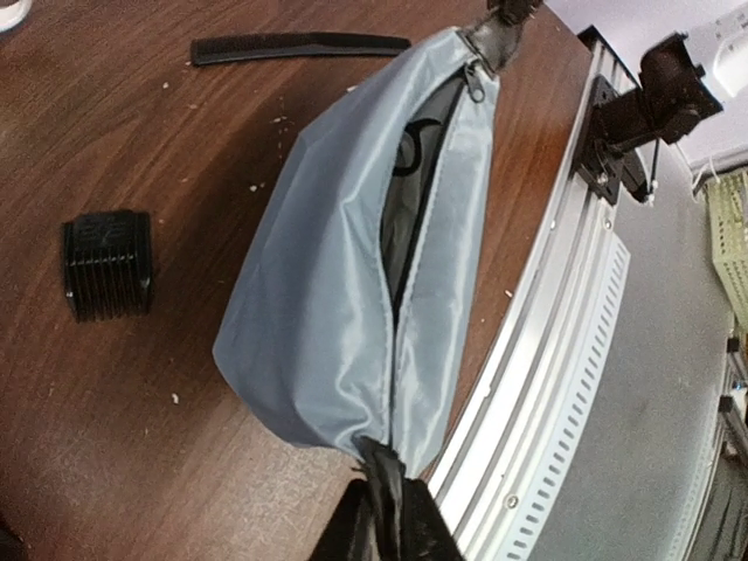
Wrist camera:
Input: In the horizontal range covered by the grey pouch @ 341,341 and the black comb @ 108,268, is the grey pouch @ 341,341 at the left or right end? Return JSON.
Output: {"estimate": "right"}
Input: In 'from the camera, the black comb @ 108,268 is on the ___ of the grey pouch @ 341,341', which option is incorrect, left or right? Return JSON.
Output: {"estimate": "right"}
